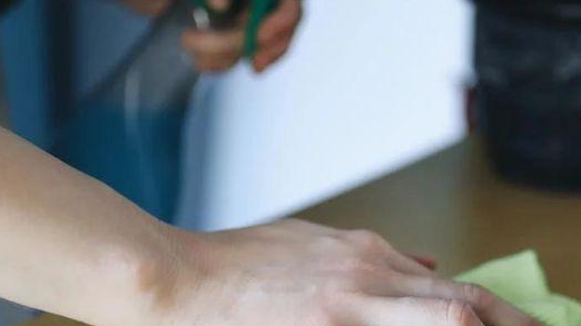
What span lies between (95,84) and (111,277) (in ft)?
5.69

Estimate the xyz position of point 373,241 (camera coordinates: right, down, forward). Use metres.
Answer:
(0.05, 0.04, 0.68)

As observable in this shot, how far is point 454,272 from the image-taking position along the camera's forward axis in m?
0.85

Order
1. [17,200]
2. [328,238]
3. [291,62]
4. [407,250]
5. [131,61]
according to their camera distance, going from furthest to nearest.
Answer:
[291,62]
[131,61]
[407,250]
[328,238]
[17,200]

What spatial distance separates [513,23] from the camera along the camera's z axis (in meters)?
0.97

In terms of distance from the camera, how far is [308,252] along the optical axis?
655mm

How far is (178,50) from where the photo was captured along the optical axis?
1.52 m

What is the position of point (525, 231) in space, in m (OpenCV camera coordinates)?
(0.18, 0.05, 0.92)

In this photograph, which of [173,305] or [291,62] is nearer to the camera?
[173,305]

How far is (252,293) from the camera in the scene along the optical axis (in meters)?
0.61

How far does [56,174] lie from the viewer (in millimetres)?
575

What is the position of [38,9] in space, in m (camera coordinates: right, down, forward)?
(-0.48, -0.29, 2.27)

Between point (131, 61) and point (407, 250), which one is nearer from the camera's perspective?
point (407, 250)

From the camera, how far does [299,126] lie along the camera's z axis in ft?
6.76

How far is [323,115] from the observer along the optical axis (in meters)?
2.03

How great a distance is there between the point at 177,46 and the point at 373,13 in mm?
533

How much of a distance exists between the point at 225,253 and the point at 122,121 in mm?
1133

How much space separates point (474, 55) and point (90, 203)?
533mm

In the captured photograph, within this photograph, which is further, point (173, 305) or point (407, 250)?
point (407, 250)

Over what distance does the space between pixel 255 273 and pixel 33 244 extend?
0.41 feet

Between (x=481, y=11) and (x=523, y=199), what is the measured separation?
0.53ft

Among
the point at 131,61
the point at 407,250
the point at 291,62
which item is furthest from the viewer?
the point at 291,62

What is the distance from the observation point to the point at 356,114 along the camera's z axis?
6.53 ft
